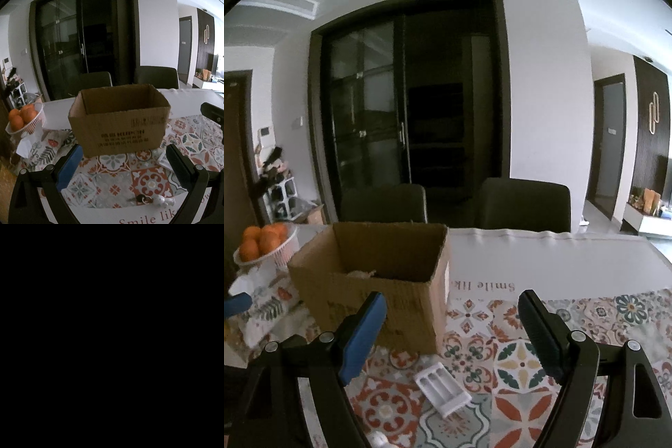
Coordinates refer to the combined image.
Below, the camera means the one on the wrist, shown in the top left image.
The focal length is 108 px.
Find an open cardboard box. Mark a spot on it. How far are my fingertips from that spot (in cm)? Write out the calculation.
Where the fingertips would meet: at (124, 143), depth ≈ 13.1 cm
Open cardboard box: at (120, 122), depth ≈ 22.8 cm
Ahead = object depth - fingertip depth = 22.8 - 13.1 = 9.7 cm
Right of the fingertips ≈ -0.8 cm
Down from the fingertips ≈ -2.0 cm
Distance = √(ahead² + right² + down²) = √(9.7² + (-0.8)² + (-2.0)²) = 9.9 cm
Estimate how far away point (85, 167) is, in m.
0.268
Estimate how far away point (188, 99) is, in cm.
55.8
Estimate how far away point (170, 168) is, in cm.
24.7
